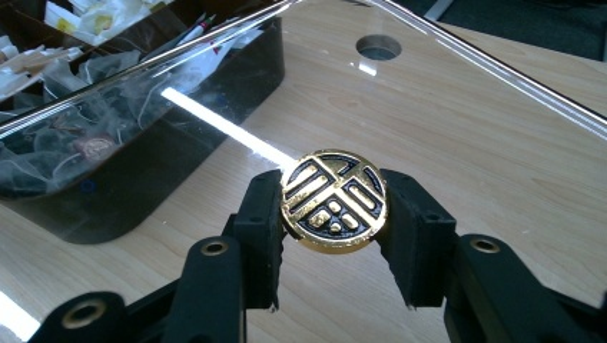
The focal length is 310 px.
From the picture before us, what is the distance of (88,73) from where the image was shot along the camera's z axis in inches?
9.30

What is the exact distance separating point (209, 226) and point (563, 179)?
270 millimetres

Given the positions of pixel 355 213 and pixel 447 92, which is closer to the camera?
pixel 355 213

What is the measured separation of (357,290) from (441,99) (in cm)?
19.9

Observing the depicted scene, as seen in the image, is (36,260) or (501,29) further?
(501,29)

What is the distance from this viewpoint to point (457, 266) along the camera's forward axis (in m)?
0.069

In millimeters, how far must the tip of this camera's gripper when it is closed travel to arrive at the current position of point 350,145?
156

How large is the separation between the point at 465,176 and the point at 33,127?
0.320 m

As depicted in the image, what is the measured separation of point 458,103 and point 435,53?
0.078 metres

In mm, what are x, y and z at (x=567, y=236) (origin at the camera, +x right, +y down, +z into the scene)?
(182, 44, 211)

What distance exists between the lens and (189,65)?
266 millimetres

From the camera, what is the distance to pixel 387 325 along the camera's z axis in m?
0.182

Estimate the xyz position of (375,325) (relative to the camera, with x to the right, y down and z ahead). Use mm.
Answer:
(43, 90, 183)

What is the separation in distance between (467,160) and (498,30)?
160.5 centimetres

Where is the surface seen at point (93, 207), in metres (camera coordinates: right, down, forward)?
(-0.126, 0.021, 0.186)

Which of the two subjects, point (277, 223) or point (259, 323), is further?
point (259, 323)

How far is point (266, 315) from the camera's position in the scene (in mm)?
187

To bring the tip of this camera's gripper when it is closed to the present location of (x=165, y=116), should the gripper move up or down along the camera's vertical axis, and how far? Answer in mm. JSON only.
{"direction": "up", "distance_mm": 45}

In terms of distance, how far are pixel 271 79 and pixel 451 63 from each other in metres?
0.190

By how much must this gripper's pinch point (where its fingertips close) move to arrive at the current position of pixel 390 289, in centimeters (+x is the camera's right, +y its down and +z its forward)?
(4.6, 6.5, 8.2)

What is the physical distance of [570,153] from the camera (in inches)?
9.91

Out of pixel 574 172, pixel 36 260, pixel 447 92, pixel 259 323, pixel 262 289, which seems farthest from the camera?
pixel 447 92

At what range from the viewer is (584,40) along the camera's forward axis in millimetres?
1371

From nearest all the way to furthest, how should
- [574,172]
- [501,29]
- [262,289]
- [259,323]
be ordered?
[262,289] < [259,323] < [574,172] < [501,29]

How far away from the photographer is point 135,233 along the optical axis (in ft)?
0.719

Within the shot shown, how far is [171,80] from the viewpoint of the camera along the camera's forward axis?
22.8 centimetres

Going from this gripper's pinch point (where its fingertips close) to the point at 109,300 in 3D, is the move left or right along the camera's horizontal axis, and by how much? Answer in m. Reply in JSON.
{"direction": "left", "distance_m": 0.045}
